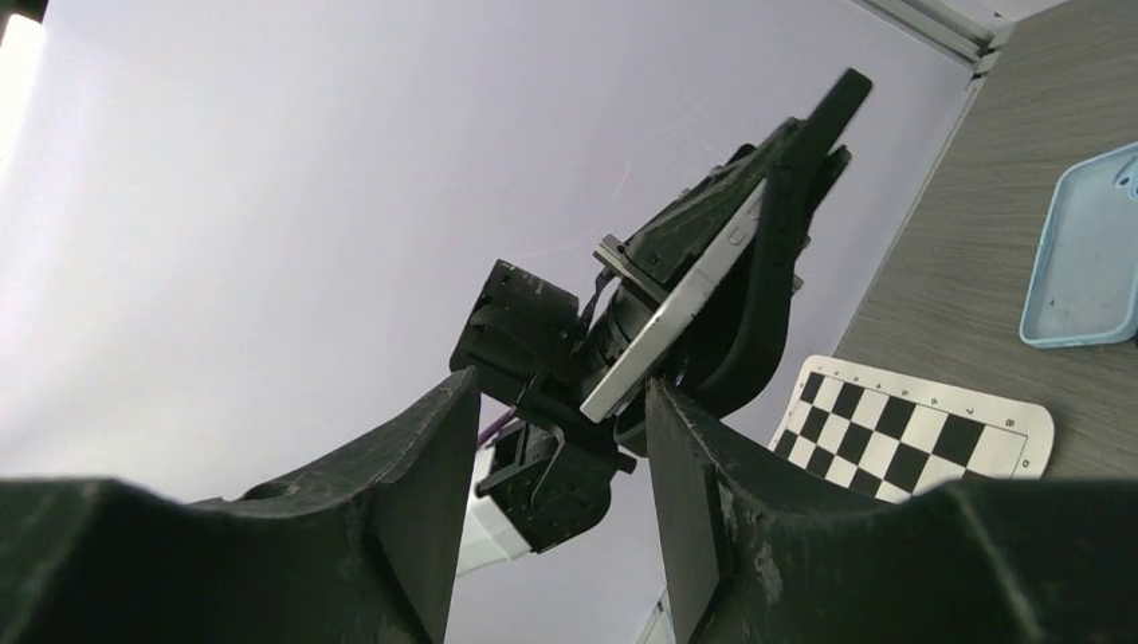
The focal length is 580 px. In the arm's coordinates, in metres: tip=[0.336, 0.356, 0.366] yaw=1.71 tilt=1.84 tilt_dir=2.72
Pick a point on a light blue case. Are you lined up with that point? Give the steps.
Light blue case: at (1080, 307)
Where the gripper would land if lowered vertically: right of the picture
Gap right in the picture: about 0.128 m, after correcting for the viewing angle (in raw pixels, the point is left of the landing spot)
Gap up in the picture: about 0.250 m
Picture right, in the arm's axes = (cos(yaw), sin(yaw)) = (cos(1.71), sin(1.71)) = (-0.139, 0.990)
Picture up, in the arm's axes = (-sin(yaw), cos(yaw)) = (-0.990, -0.139)
Move = gap right * picture right + gap up * picture up = 0.128 * (-0.139, 0.990) + 0.250 * (-0.990, -0.139) = (-0.265, 0.092) m
Goal = tip + move = (0.336, 0.356) + (-0.265, 0.092) = (0.071, 0.448) m
Length of the move = sqrt((-0.265)^2 + 0.092^2) = 0.281 m
Lined up (within 0.02 m)? 0.281 >= 0.02, so no
